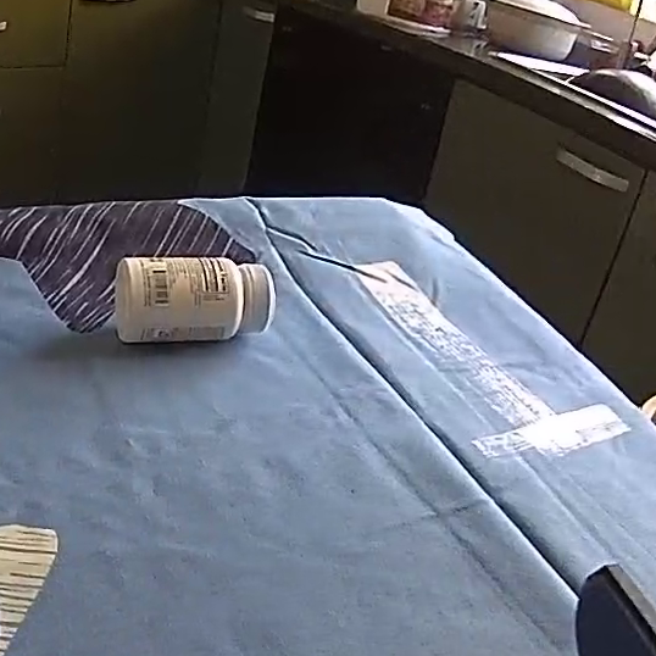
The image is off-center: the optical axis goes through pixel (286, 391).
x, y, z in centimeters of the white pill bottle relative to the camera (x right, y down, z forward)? [-4.8, -3.9, 40.1]
